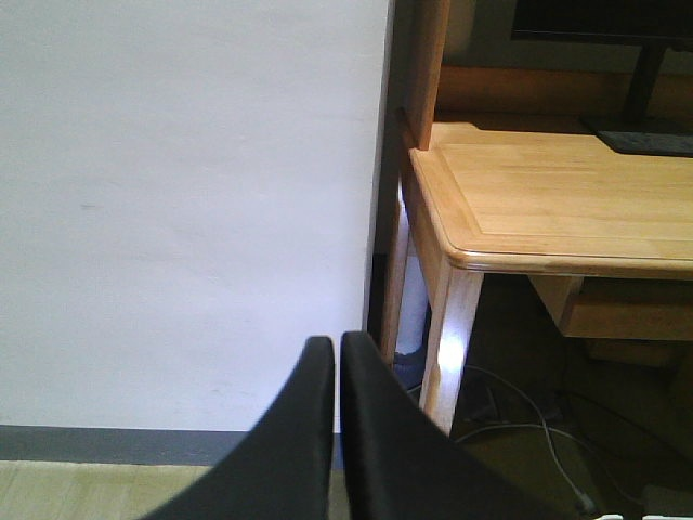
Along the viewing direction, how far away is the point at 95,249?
approximately 87.9 centimeters
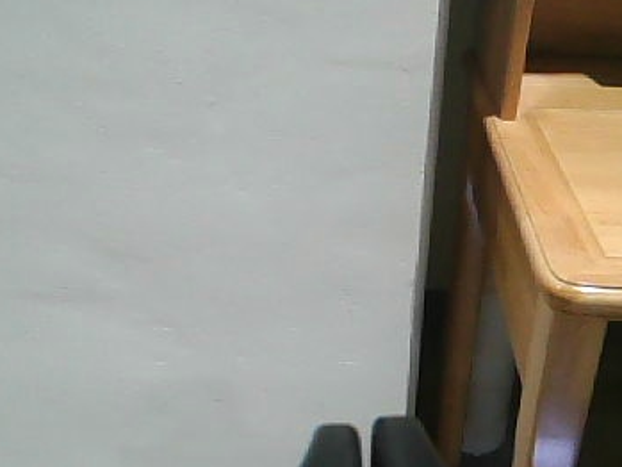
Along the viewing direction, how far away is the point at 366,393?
approximately 94.6 centimeters
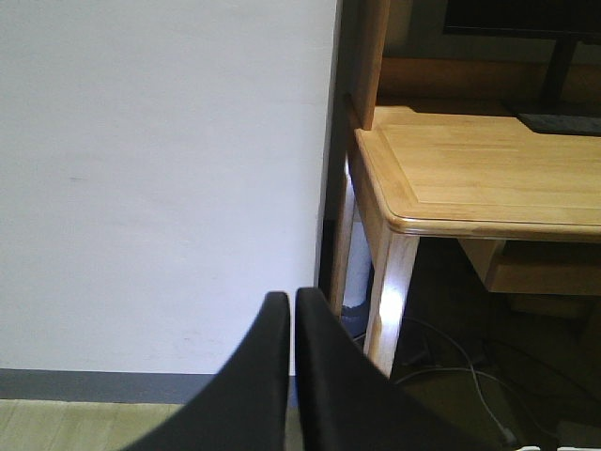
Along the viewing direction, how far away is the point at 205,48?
approximately 68.6 centimeters
